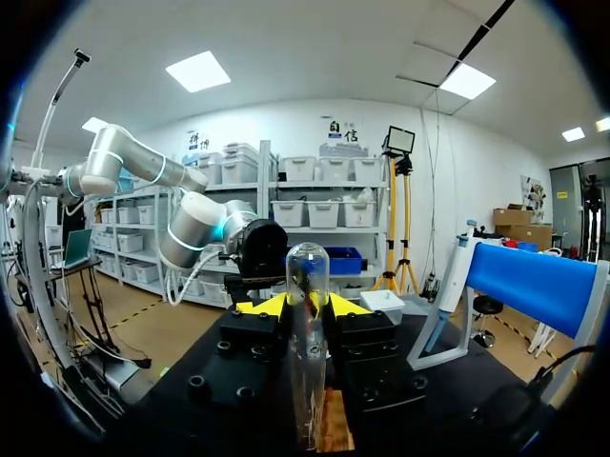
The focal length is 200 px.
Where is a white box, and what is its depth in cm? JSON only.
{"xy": [289, 211], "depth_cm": 177.5}
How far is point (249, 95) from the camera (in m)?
2.174
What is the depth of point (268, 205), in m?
1.853
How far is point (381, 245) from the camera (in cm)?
219.4
